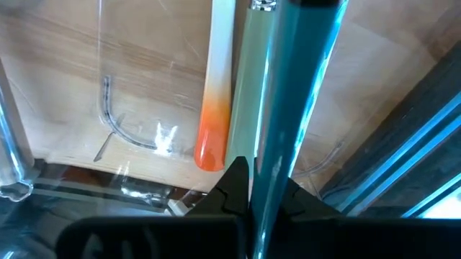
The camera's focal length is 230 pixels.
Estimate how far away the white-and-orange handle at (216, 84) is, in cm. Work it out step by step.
Real span ≈ 1.3 cm
Edges: (205, 83), (230, 87)
Apparent span = √((230 - 205)² + (87 - 83)²) = 25 px
Depth = focal length · real span / apparent span = 230 · 1.3 / 25 = 12.0 cm
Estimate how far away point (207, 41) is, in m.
0.10
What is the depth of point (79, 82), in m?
0.11
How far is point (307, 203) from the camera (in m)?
0.07
